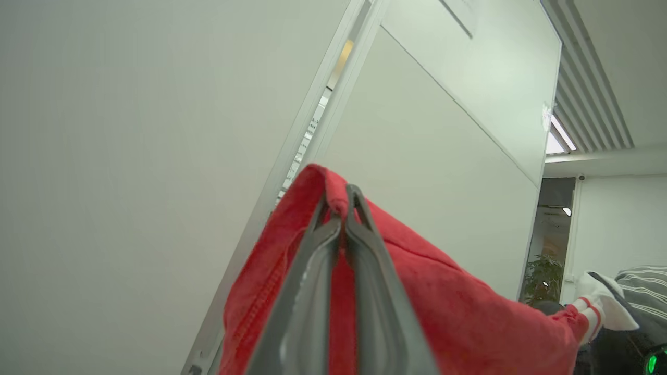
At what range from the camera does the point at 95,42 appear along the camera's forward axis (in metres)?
0.338

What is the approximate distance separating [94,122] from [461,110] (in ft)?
2.694

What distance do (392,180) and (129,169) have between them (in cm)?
49.9

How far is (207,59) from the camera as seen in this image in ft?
1.363

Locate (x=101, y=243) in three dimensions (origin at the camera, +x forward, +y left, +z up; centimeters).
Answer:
(33.0, 31.1, -8.7)

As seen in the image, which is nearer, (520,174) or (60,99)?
(60,99)

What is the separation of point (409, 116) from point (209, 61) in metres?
0.452

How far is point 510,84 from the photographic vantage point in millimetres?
870

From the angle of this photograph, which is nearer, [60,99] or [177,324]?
[60,99]

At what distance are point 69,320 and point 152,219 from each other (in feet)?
0.528

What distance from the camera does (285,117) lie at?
0.484 m

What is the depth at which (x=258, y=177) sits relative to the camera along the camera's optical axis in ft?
1.483

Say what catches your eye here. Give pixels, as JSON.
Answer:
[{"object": "garment", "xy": [458, 318]}]

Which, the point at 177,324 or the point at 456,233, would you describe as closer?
the point at 177,324

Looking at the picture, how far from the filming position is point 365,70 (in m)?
0.566

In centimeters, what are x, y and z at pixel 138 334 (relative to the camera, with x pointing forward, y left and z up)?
(35.0, 27.9, -22.4)

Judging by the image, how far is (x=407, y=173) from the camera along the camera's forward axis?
628mm

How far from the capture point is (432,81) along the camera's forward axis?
0.674 metres
